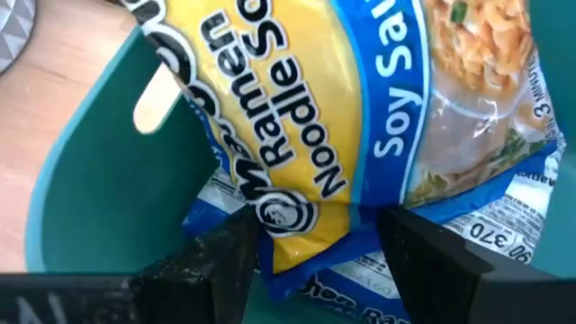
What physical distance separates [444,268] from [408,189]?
3.2 cm

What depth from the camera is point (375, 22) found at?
0.231ft

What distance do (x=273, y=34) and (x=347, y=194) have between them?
5.0 cm

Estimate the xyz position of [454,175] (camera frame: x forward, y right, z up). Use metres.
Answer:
(0.096, 0.055, -0.004)

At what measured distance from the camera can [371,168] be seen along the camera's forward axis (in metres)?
0.087

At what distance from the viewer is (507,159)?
0.102 m

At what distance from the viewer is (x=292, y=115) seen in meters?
0.076

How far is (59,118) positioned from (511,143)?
218 millimetres

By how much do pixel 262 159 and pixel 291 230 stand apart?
26 mm

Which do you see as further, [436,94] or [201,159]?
[201,159]

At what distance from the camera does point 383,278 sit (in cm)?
10.3

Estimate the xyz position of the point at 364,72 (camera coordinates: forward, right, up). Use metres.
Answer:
(0.074, 0.019, 0.023)

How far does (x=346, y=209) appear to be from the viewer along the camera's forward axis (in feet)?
0.300

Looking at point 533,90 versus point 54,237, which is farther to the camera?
point 533,90

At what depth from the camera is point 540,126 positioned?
100mm

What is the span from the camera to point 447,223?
0.340 ft

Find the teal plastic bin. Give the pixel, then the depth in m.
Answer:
(107, 188), 0.082 m
